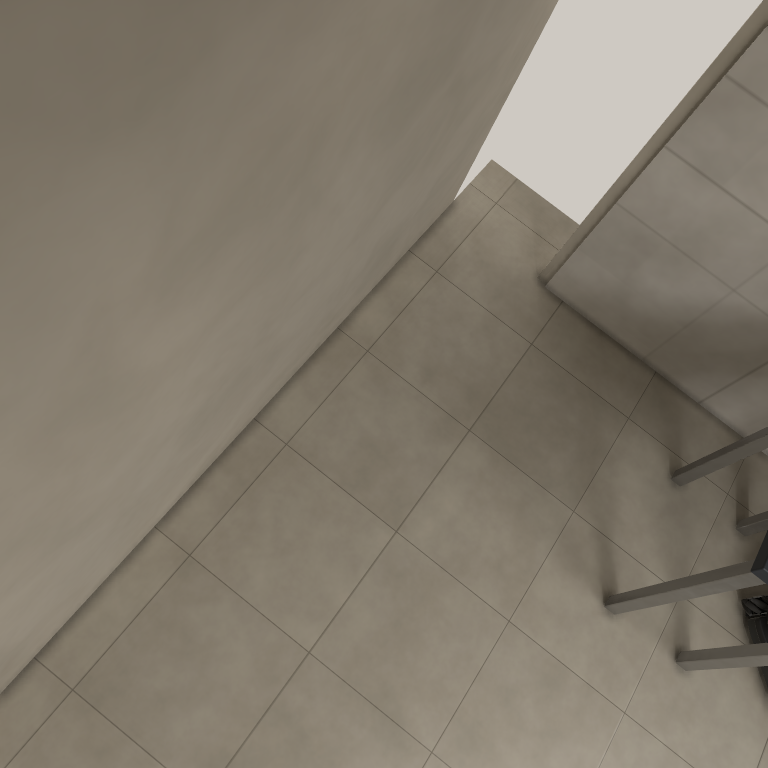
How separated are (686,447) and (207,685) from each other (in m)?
2.060

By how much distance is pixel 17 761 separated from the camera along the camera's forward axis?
2042mm

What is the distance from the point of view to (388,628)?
242.7 centimetres

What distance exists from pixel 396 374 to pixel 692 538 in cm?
132.3

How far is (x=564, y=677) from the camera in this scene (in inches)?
98.58

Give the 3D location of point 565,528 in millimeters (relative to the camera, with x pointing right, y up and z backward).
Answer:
(681, -542, -2725)

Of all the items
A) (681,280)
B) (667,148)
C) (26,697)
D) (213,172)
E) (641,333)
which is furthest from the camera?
(641,333)

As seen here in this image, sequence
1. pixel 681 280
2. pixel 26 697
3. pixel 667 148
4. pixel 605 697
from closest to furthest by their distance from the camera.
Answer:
pixel 26 697 < pixel 667 148 < pixel 605 697 < pixel 681 280

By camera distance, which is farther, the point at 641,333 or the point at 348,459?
the point at 641,333

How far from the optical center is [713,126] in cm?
221.3

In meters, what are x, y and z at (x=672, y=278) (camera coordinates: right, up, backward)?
(1.078, 0.394, -2.713)

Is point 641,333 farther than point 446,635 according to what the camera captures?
Yes

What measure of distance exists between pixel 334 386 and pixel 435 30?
58.12 inches

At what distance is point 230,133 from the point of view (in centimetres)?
102.1

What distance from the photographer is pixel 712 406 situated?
10.060ft

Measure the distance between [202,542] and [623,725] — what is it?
1.563 metres

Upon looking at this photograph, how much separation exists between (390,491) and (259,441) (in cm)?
50.2

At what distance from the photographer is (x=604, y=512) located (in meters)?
2.791

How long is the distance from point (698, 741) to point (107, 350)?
2.435 metres

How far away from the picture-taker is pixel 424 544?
2571 millimetres

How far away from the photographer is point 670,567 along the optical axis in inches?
108.90

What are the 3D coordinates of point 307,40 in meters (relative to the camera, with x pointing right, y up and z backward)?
(-0.109, 0.488, -1.032)

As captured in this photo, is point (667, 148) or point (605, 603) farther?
point (605, 603)
